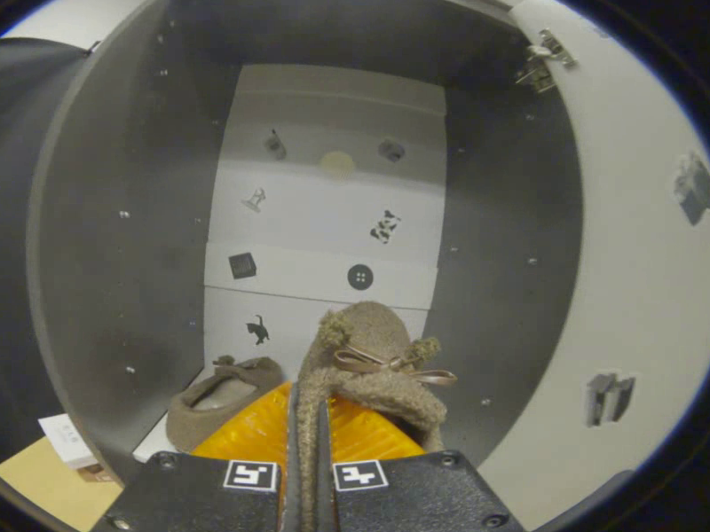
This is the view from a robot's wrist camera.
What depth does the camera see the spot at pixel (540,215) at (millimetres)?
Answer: Roughly 212 mm from the viewpoint.
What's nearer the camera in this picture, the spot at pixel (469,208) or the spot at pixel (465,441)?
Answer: That would be the spot at pixel (465,441).
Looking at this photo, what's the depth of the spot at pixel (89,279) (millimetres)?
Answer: 144 mm from the camera.
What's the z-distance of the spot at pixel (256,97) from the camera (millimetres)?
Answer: It's 379 mm away.
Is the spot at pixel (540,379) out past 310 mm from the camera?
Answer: no
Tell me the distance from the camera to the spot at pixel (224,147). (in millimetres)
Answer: 378 mm from the camera.
